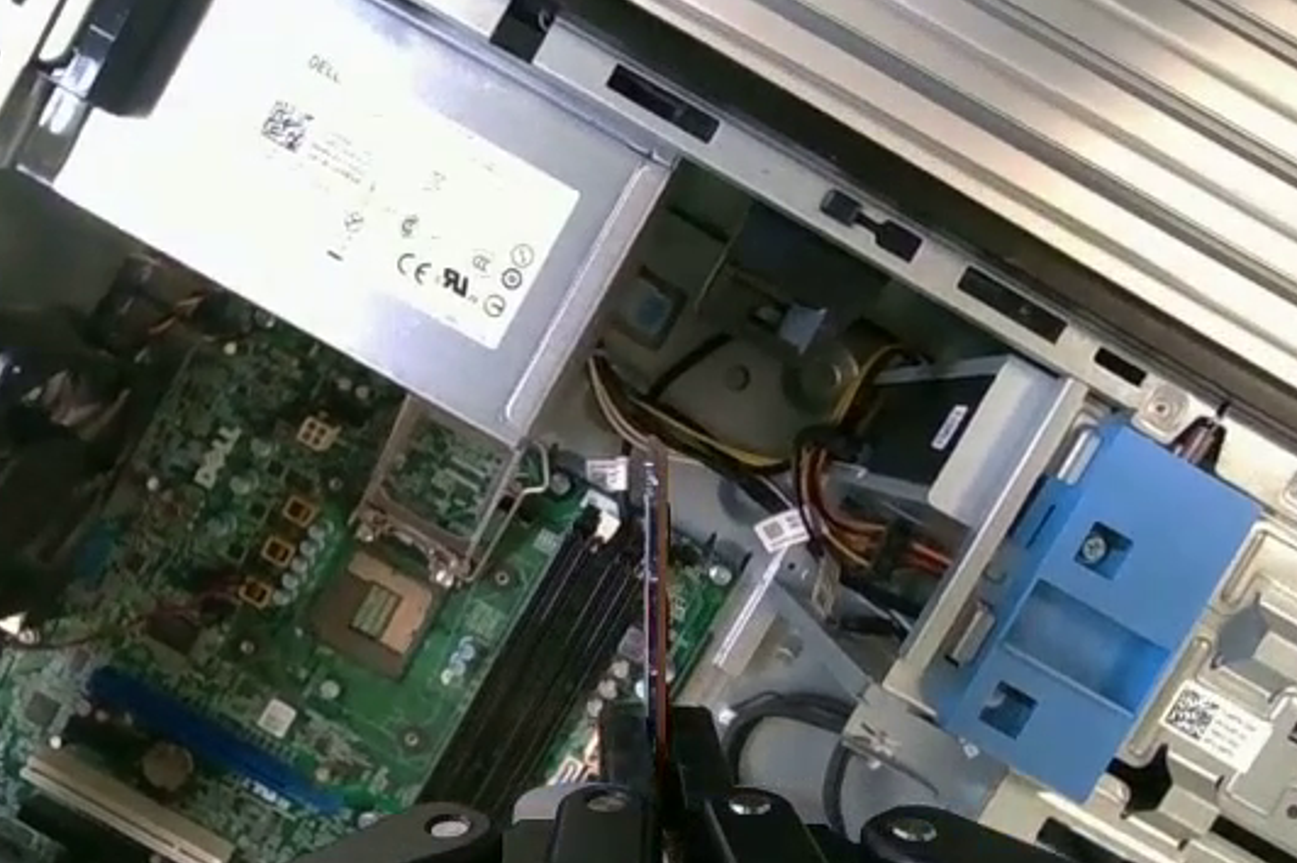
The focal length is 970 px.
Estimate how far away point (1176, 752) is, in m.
0.23
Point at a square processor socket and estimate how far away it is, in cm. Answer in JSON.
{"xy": [374, 615], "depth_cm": 38.0}
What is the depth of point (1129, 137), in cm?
37.7
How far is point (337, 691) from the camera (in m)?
0.38
